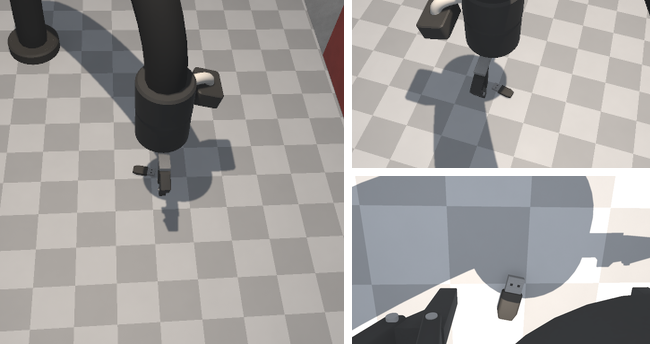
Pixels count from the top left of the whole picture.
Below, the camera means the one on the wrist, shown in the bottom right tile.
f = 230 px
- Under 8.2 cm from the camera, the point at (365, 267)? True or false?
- False
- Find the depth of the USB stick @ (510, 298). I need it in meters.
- 0.162 m
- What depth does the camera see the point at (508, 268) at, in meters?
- 0.163 m
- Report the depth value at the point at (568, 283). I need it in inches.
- 6.7 in
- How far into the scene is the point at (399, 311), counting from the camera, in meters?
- 0.166 m
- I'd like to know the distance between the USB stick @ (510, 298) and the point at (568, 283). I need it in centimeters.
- 4.6 cm
